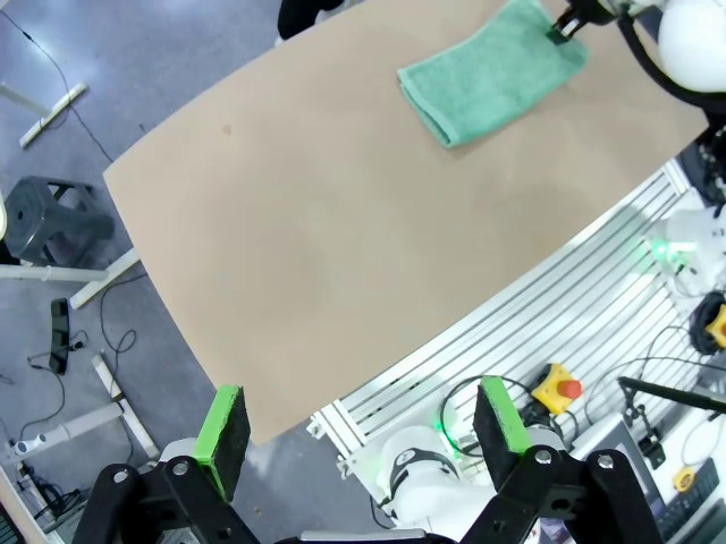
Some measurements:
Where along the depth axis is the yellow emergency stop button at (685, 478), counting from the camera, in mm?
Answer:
The camera is 723 mm from the yellow emergency stop button at (685, 478).
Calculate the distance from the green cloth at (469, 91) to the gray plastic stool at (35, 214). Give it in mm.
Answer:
I get 1479 mm.
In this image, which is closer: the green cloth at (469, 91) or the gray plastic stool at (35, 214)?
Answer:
Going with the green cloth.
